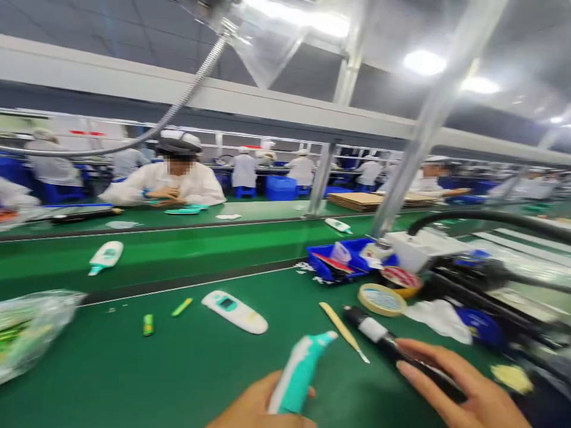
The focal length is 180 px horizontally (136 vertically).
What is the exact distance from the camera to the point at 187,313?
31.3 cm

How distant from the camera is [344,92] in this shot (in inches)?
25.34

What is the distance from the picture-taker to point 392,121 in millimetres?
439

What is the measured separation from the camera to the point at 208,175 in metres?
0.989

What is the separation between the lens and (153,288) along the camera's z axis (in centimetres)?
36.6

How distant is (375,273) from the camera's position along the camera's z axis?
510 mm

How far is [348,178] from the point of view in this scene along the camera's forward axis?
16.812ft

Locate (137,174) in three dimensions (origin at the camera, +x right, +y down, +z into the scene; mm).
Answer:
(-727, -255, 838)

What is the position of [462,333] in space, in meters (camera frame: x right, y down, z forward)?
(0.310, 0.280, 0.353)

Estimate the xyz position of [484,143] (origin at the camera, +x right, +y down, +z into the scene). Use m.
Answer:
(0.563, -0.267, 0.565)

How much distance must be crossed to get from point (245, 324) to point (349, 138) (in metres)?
0.799

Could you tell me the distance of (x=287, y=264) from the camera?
50.5cm

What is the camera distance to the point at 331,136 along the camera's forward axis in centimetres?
67.0
